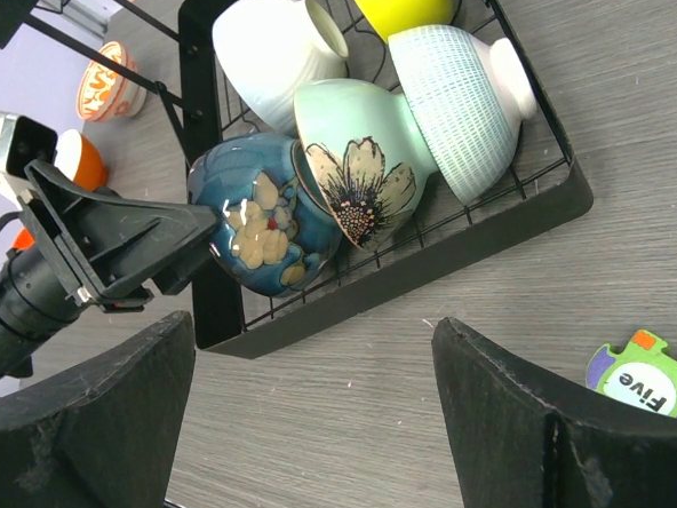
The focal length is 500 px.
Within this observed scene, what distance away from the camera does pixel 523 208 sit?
0.259 meters

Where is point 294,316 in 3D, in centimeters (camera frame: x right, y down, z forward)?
(-3.0, 4.2, 33.3)

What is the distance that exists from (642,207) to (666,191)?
0.046 ft

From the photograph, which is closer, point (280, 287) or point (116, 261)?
point (116, 261)

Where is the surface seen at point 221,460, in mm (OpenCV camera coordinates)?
(-103, 182, 426)

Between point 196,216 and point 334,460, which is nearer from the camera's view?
point 196,216

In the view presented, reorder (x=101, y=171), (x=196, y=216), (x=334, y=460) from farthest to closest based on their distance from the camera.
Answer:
(x=101, y=171) → (x=334, y=460) → (x=196, y=216)

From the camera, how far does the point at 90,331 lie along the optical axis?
0.620 metres

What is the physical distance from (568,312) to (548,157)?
0.101 metres

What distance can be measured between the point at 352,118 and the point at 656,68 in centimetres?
18.4

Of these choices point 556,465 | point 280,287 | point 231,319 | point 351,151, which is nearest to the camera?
point 556,465

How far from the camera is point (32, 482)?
6.4 cm

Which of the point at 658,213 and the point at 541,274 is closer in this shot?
the point at 658,213

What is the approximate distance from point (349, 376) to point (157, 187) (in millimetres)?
375

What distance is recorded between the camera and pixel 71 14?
86.9 centimetres

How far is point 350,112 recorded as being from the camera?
0.284 metres

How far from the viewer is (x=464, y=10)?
0.384m

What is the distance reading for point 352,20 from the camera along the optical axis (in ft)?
1.502

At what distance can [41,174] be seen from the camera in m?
0.301

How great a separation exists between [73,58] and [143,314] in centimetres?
58.5

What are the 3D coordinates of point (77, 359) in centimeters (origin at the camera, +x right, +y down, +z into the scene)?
(-33.9, 13.7, 62.3)

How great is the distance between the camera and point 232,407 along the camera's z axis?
43.4cm

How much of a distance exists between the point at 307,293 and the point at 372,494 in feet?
0.494
